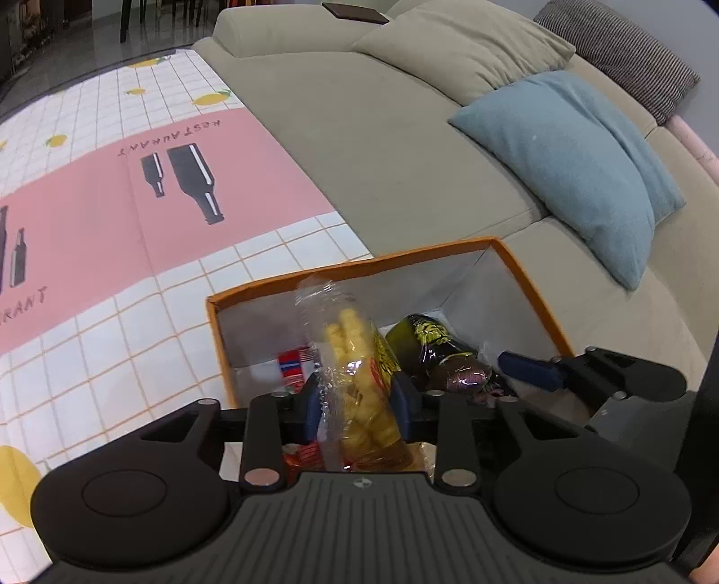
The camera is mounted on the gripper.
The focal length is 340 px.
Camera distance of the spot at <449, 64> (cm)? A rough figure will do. 58 cm
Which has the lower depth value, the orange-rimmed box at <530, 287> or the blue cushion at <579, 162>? the orange-rimmed box
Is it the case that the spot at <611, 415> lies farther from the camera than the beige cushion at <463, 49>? nope
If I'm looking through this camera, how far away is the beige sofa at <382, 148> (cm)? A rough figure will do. 46 cm
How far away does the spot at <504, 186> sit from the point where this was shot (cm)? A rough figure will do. 48 cm
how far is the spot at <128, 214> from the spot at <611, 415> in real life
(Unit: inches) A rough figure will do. 18 in
